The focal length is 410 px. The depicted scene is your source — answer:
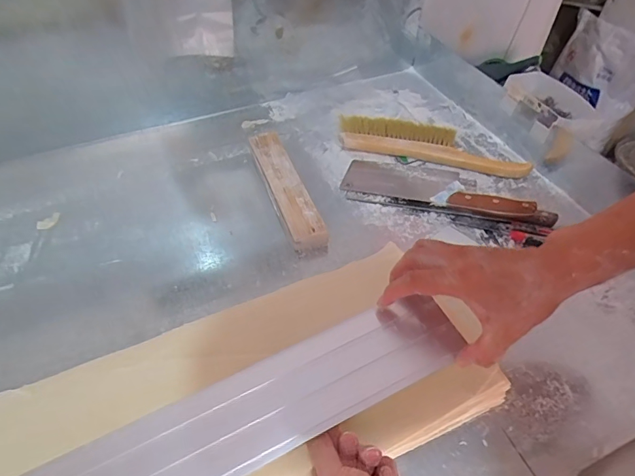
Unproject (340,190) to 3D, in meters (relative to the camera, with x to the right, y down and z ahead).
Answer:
(0.040, -0.083, 0.720)

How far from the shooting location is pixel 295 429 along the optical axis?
0.375m

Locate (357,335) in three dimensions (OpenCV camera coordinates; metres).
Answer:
(0.042, 0.102, 0.434)

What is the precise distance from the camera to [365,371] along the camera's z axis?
40.8 cm

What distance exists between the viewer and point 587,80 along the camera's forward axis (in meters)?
1.737

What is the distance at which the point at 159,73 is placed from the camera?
76.7cm

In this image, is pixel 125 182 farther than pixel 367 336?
Yes

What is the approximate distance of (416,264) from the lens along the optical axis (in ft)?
1.392

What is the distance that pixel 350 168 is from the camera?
762mm

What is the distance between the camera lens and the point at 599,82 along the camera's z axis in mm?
1703

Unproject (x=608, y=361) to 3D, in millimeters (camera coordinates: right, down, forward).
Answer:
(354, 150, 500)

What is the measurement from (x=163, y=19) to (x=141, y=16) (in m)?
0.051

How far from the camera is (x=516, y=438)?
441mm

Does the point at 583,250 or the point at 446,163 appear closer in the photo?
the point at 583,250

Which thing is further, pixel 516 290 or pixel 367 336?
pixel 367 336

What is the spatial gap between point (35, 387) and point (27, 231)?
292 millimetres

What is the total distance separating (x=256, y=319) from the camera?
1.658 ft

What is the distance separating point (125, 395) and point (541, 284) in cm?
43.1

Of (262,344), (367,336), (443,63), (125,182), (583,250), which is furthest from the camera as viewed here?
(443,63)

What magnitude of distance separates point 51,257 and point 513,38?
122.9cm

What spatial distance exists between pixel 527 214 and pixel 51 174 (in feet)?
2.689

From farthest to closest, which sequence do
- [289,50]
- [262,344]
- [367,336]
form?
[289,50] > [262,344] > [367,336]

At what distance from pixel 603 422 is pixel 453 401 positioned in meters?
0.170
